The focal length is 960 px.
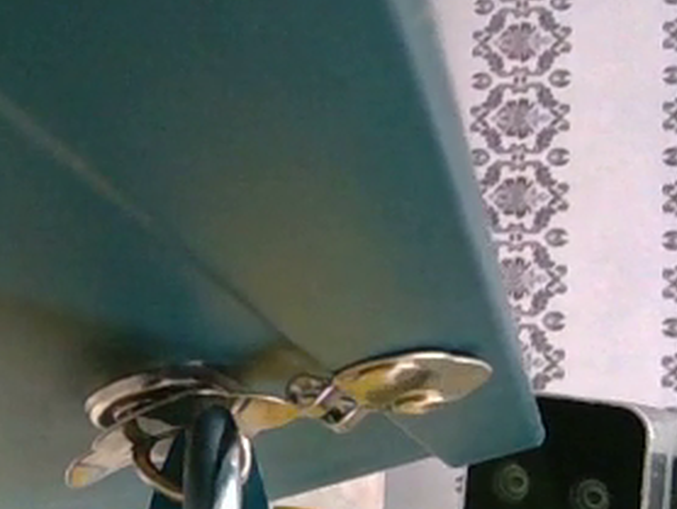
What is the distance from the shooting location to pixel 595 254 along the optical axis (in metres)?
0.711

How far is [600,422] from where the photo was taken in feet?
0.713

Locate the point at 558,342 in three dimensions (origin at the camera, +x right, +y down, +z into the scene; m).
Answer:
(0.152, 0.061, 0.707)

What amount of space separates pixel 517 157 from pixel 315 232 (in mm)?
679

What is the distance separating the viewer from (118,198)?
62 millimetres

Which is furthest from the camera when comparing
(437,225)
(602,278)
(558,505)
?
(602,278)

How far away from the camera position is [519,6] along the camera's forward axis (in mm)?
749

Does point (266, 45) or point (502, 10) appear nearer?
point (266, 45)

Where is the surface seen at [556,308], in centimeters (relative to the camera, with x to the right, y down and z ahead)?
(15.2, 3.7, 71.1)

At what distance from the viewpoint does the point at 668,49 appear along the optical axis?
0.720 meters

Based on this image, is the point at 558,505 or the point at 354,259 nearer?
the point at 354,259

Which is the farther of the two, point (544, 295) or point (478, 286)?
point (544, 295)

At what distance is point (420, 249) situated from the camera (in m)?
0.075

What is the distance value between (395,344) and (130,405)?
0.085ft

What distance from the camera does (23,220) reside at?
63 millimetres

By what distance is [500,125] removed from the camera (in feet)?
2.424

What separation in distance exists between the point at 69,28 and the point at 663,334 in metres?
0.689

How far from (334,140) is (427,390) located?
4.3cm

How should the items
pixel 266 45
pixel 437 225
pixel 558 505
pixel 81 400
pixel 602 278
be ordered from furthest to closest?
pixel 602 278, pixel 558 505, pixel 81 400, pixel 437 225, pixel 266 45

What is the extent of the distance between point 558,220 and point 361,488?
0.262 meters

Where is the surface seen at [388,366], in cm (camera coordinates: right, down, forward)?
(0.4, 1.0, 9.2)

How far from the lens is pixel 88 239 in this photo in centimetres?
6.7
